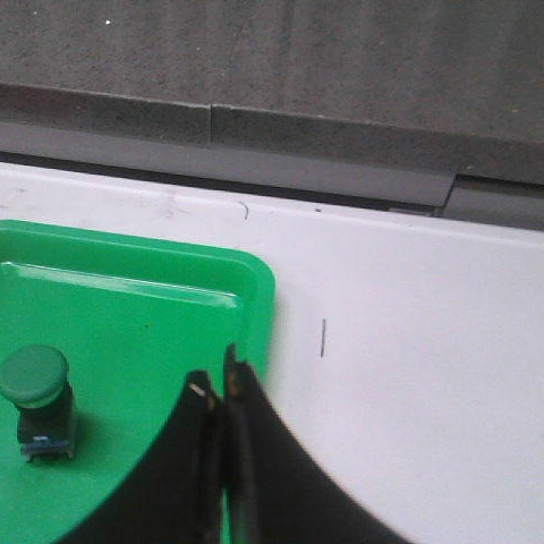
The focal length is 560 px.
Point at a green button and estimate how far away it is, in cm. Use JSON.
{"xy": [34, 374], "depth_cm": 30.3}
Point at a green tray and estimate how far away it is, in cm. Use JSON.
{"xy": [139, 312], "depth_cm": 43.8}
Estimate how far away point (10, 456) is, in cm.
34.6
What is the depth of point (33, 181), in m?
0.564
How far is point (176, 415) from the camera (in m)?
0.093
